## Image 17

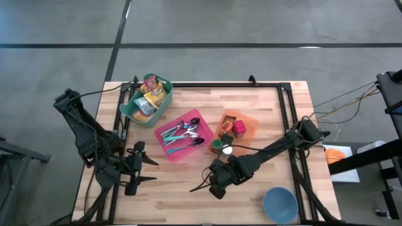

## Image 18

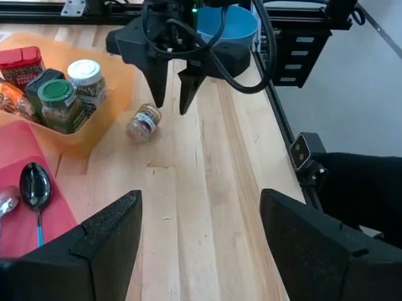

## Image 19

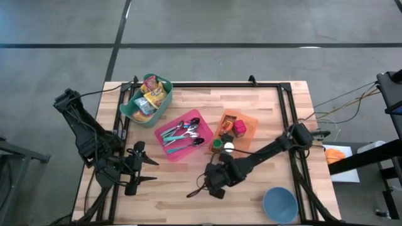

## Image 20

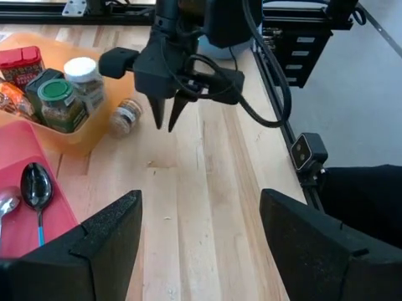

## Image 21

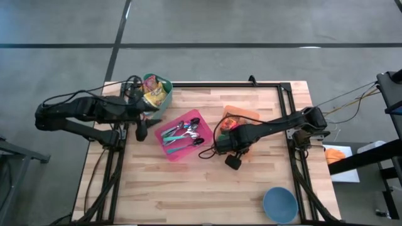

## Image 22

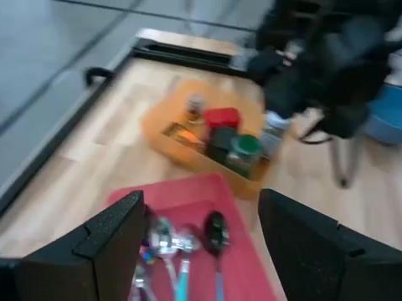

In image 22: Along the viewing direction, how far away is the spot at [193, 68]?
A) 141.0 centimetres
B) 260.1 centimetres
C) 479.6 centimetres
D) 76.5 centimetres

D)

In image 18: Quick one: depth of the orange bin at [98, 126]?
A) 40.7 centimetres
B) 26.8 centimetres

A)

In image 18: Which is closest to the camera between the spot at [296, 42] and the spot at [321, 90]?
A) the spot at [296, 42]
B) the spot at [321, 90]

A)

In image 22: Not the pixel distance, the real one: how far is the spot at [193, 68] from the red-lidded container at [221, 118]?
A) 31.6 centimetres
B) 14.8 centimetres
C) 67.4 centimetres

A)

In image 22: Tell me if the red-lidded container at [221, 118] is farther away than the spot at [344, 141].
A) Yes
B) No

B)

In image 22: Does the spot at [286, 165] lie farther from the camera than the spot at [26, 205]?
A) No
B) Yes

B)

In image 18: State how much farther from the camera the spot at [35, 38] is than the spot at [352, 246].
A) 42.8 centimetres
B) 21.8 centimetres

A)

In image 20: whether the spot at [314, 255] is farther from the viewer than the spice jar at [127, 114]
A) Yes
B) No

B)

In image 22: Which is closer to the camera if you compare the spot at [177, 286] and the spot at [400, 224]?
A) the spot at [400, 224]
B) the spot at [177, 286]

B)

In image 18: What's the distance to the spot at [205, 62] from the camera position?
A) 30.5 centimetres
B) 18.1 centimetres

A)

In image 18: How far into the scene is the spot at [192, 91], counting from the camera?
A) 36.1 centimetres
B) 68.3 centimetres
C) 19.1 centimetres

A)

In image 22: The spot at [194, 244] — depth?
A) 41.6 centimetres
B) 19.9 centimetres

A)

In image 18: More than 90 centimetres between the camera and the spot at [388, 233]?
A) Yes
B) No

B)

